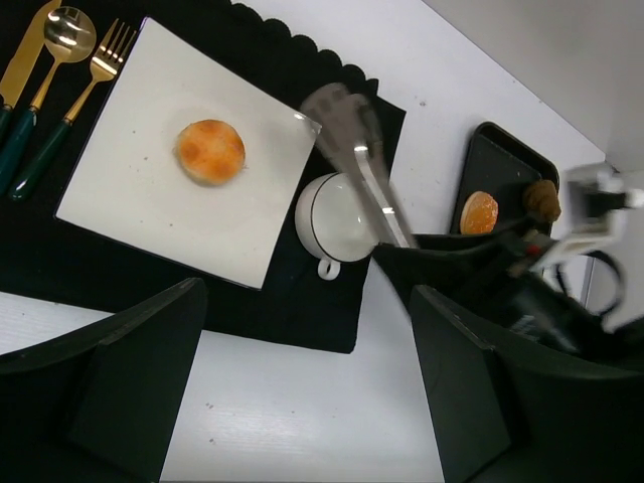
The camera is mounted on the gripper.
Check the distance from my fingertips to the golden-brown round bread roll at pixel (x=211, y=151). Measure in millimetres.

about 282mm

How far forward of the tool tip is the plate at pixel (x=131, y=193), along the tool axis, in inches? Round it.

about 8in

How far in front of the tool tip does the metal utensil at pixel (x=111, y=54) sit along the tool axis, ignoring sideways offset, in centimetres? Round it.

about 30cm

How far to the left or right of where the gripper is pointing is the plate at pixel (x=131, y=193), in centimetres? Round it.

18cm to the left

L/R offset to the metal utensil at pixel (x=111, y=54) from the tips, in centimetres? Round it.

20cm to the left

